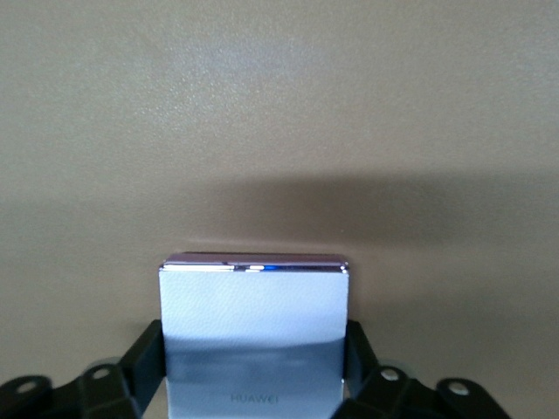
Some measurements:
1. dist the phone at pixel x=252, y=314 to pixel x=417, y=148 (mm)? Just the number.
92
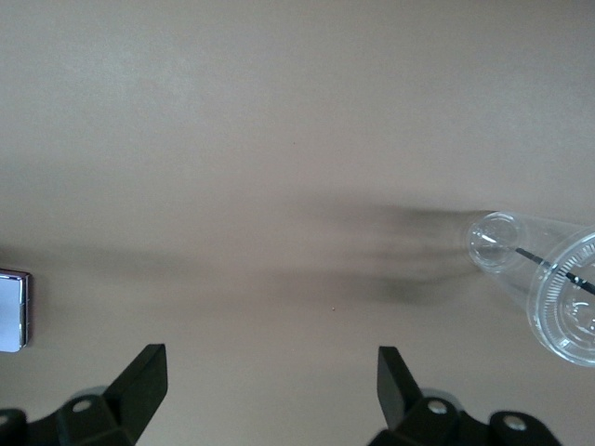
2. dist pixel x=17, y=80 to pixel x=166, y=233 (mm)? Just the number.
192
